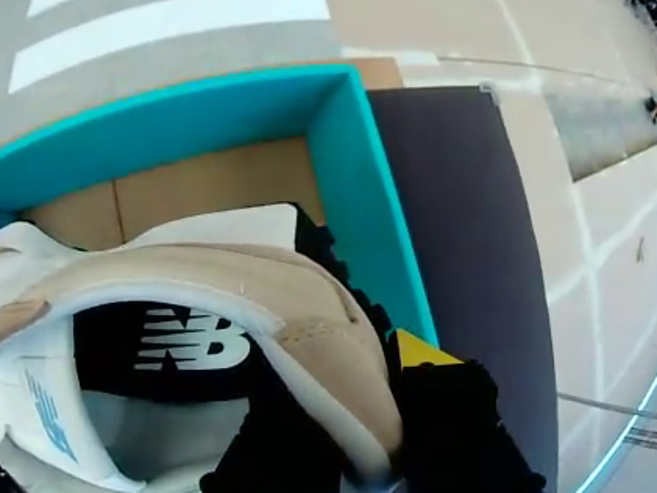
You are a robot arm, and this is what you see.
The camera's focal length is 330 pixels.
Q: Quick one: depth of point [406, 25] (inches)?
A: 51.0 inches
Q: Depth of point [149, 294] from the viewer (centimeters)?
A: 7.3 centimeters
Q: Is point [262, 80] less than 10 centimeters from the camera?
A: no
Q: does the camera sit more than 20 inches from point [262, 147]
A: no
